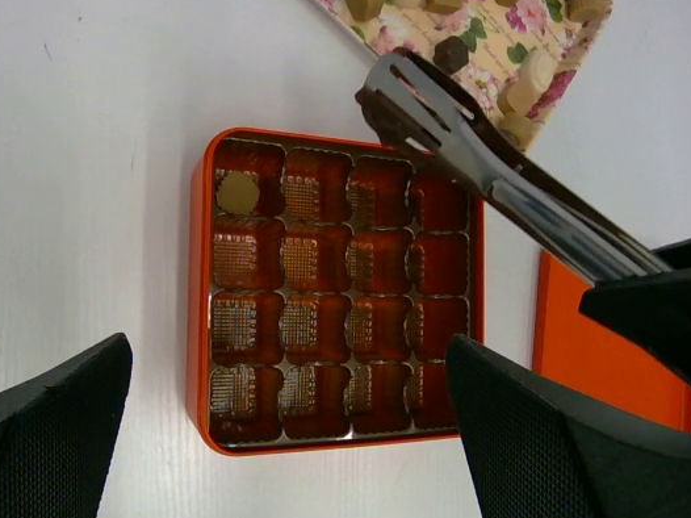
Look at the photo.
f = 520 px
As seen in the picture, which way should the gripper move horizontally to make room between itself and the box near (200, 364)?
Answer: right
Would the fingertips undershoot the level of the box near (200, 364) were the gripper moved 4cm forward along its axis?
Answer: yes
